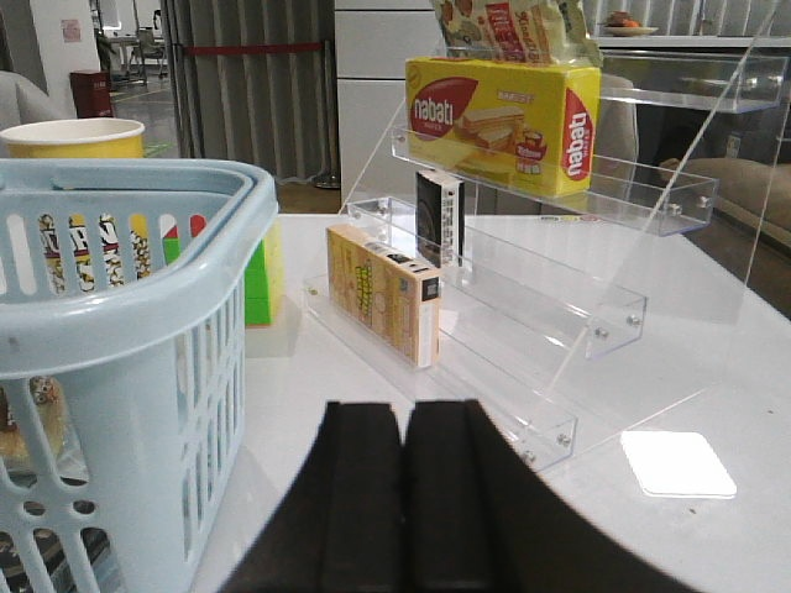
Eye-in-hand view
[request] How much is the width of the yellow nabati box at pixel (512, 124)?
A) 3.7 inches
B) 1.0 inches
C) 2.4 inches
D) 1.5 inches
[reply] A)
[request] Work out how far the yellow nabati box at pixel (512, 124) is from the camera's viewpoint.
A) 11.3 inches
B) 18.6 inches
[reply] B)
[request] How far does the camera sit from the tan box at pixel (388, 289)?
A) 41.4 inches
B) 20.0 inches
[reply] B)
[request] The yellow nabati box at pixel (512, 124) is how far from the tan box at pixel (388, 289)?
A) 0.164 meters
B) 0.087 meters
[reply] A)
